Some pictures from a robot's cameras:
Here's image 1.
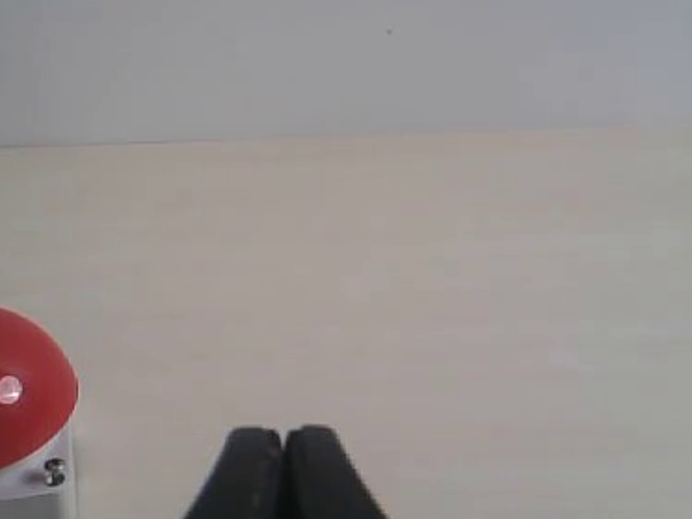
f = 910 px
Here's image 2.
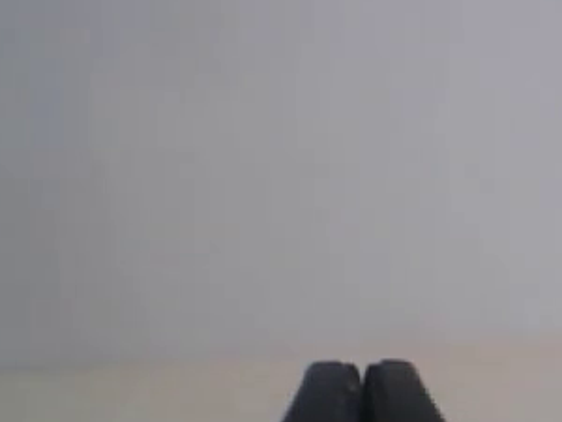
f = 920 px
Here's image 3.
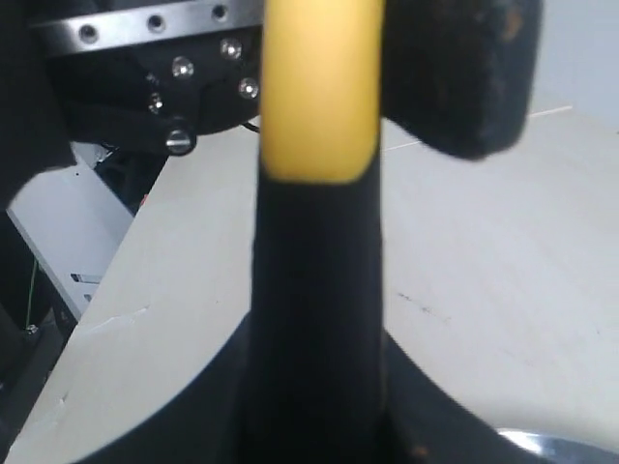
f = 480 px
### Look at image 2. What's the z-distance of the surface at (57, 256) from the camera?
29.4 inches.

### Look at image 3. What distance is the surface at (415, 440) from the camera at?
2.6 inches.

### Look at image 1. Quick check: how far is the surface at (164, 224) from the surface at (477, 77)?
11.0 inches.

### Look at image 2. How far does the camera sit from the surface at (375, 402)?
4.1 inches.

